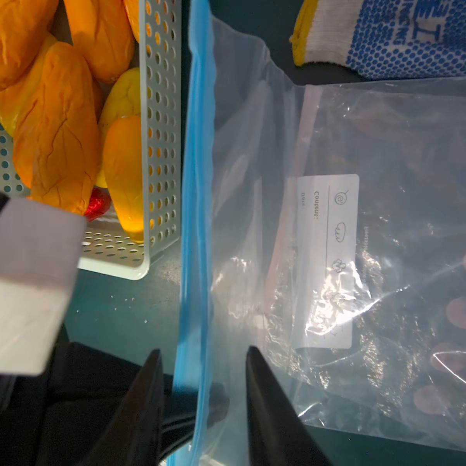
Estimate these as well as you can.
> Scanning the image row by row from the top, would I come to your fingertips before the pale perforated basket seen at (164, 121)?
no
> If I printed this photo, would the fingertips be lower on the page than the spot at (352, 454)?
no
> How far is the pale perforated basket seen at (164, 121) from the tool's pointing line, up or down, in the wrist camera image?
0.055 meters up
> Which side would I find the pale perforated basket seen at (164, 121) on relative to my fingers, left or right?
left
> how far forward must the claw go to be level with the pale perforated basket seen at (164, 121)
about 0.184 meters
